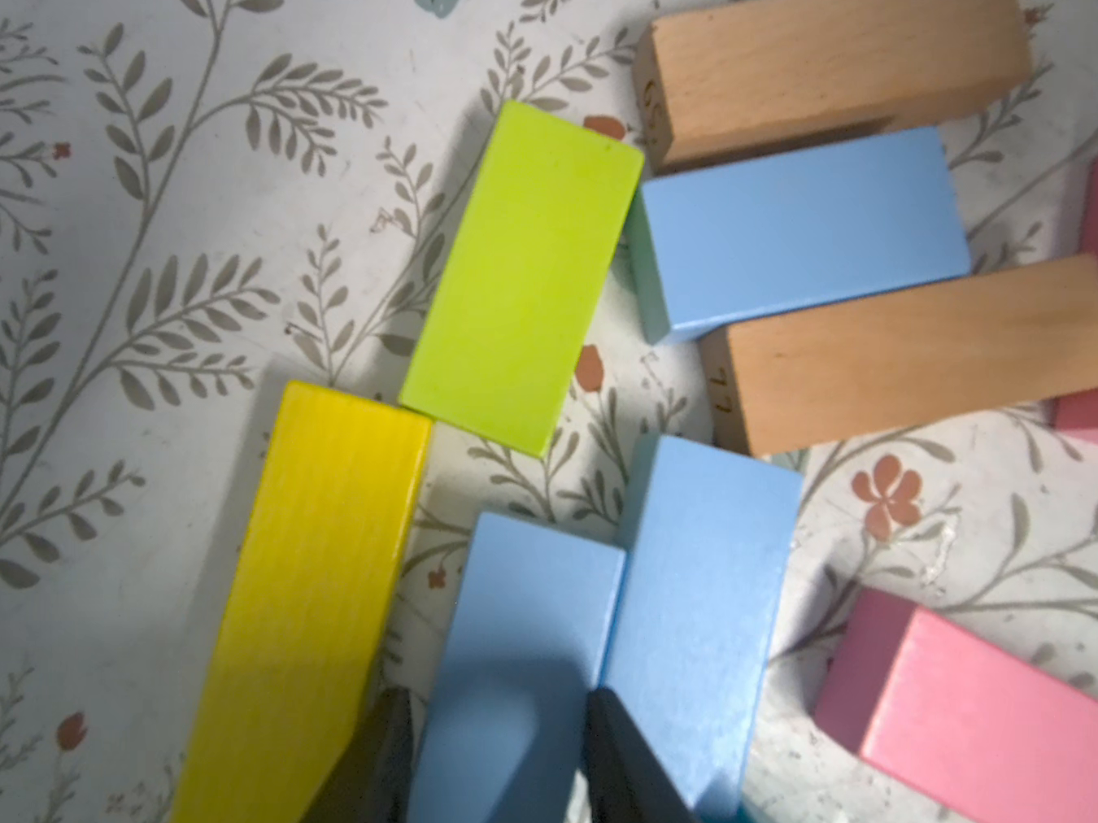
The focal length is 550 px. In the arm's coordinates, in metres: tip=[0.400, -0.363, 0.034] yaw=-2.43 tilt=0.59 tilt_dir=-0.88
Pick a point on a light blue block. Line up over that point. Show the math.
Light blue block: at (517, 618)
Where the gripper would land: (493, 702)
Error right in the image ≈ 0.005 m
Error up in the image ≈ 0.015 m
Image right, in the arm's axes = (cos(yaw), sin(yaw)) = (cos(-2.43), sin(-2.43)) = (-0.757, -0.653)
Image up, in the arm's axes = (-sin(yaw), cos(yaw)) = (0.653, -0.757)
Move = error right × image right + error up × image up = 0.005 × (-0.757, -0.653) + 0.015 × (0.653, -0.757) = (0.006, -0.015) m
New position = tip + move = (0.400, -0.363) + (0.006, -0.015) = (0.406, -0.378) m
Length of the move = √(0.006² + (-0.015)²) = 0.016 m
Lined up before moving (within 0.02 m)? 0.016 < 0.02, so yes
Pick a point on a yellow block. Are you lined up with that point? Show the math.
Yellow block: at (317, 578)
Where the gripper would land: (493, 702)
Error right in the image ≈ -0.032 m
Error up in the image ≈ 0.021 m
Image right, in the arm's axes = (cos(yaw), sin(yaw)) = (cos(-2.43), sin(-2.43)) = (-0.757, -0.653)
Image up, in the arm's axes = (-sin(yaw), cos(yaw)) = (0.653, -0.757)
Move = error right × image right + error up × image up = -0.032 × (-0.757, -0.653) + 0.021 × (0.653, -0.757) = (0.038, 0.005) m
New position = tip + move = (0.400, -0.363) + (0.038, 0.005) = (0.438, -0.358) m
Length of the move = √(0.038² + 0.005²) = 0.038 m
Lined up (within 0.02 m)? 0.038 ≥ 0.02, so no
